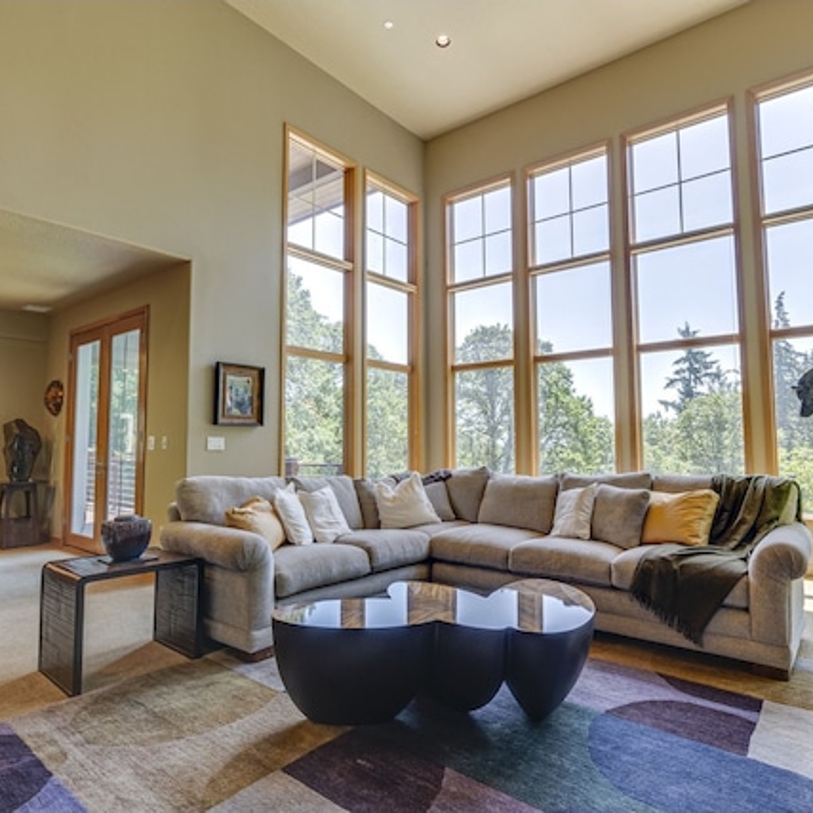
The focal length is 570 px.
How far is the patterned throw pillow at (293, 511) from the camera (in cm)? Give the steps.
Opposite edges: (281, 487), (304, 545)
Physical span ~ 39.8 cm
Span in the image = sqrt((304 - 281)**2 + (545 - 487)**2) = 62 px
Distance = focal length * physical span / span in the image = 570 * 39.8 / 62 = 365.9 cm
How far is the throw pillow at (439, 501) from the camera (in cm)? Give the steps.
Opposite edges: (433, 482), (446, 521)
Physical span ~ 34.7 cm
Span in the image = sqrt((446 - 433)**2 + (521 - 482)**2) = 41 px
Distance = focal length * physical span / span in the image = 570 * 34.7 / 41 = 482.4 cm
